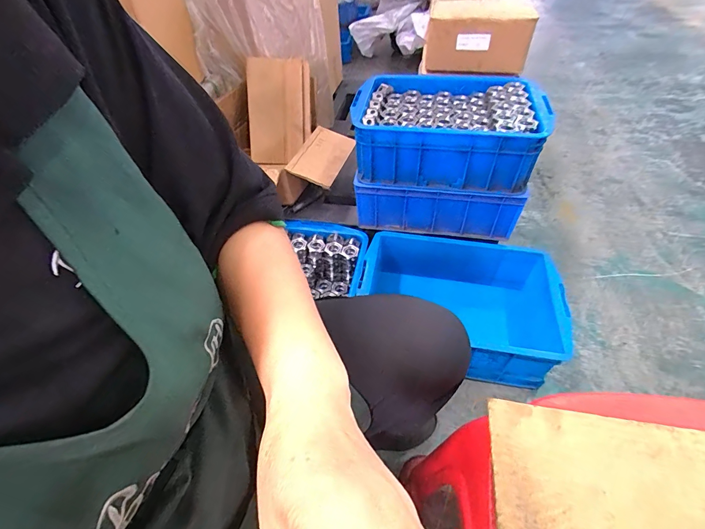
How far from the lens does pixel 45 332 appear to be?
0.148 metres

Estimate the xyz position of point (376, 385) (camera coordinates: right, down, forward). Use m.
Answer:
(0.023, 0.114, 0.328)

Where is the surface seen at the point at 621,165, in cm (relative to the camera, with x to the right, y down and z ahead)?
(106.7, -39.2, 138.9)

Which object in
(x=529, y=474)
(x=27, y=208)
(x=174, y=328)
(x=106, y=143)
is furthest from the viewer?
(x=529, y=474)

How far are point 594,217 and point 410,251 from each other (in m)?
0.723

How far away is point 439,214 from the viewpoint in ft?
2.918

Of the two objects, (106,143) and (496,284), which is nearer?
(106,143)

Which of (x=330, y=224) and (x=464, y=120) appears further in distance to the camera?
(x=330, y=224)

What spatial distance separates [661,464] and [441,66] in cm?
111.6

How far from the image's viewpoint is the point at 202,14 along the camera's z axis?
1030 mm

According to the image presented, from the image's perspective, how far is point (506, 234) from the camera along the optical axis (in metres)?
0.880

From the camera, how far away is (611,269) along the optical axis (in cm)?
103.4

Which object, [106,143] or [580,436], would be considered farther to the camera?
[580,436]

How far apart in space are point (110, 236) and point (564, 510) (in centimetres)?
33.0

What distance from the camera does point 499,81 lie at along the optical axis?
88.7cm

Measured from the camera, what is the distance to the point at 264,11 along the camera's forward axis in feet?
3.519

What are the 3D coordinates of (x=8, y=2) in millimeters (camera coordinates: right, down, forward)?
(-133, -102, 136)

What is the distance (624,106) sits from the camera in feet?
5.931

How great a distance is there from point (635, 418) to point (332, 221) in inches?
33.10

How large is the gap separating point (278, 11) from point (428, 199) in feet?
2.568

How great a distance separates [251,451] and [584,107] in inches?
84.62

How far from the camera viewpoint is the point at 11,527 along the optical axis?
137mm

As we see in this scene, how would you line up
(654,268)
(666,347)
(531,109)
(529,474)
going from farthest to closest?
(654,268), (666,347), (531,109), (529,474)
